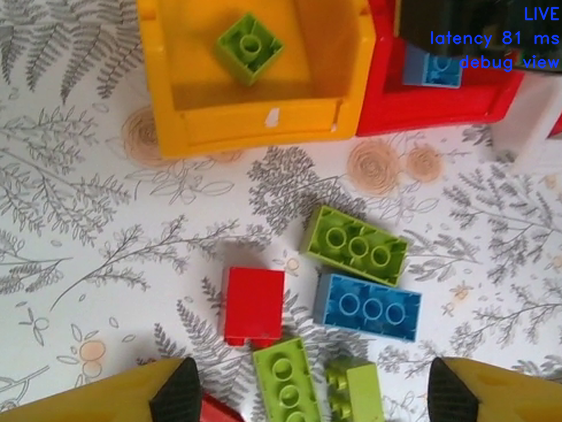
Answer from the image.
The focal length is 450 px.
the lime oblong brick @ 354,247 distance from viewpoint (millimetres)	286
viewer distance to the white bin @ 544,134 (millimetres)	289
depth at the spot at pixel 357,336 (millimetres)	292
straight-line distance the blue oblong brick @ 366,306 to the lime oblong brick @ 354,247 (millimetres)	39
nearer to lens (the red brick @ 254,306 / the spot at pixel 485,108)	red brick @ 254,306
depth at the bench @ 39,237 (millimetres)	256
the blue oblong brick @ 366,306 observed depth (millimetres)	280
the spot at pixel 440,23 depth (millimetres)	207
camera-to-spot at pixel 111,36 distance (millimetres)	285
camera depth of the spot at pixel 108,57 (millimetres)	282
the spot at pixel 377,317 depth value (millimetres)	274
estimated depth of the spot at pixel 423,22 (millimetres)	217
